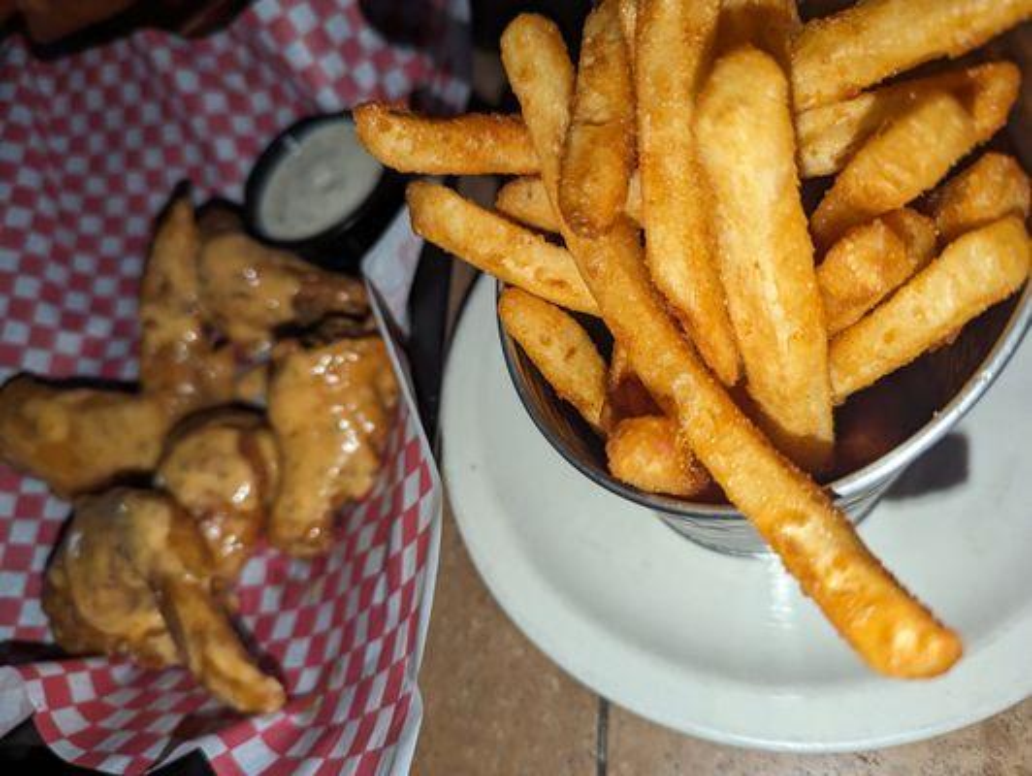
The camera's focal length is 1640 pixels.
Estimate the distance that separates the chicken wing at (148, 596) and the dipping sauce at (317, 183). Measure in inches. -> 5.5 inches
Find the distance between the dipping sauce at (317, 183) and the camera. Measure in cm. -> 49.2 centimetres
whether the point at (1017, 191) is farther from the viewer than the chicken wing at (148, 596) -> no
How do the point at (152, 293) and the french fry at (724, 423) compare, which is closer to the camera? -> the french fry at (724, 423)
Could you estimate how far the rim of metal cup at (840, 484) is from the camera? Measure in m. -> 0.281 metres
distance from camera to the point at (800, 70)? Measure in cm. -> 27.8 centimetres
